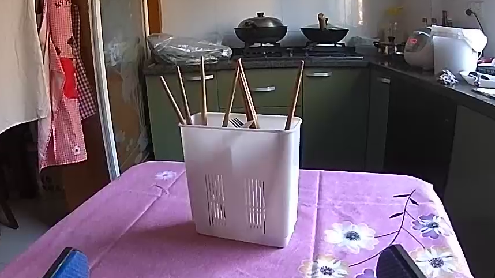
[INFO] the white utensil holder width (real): 14.1 cm
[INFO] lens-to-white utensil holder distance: 42.4 cm
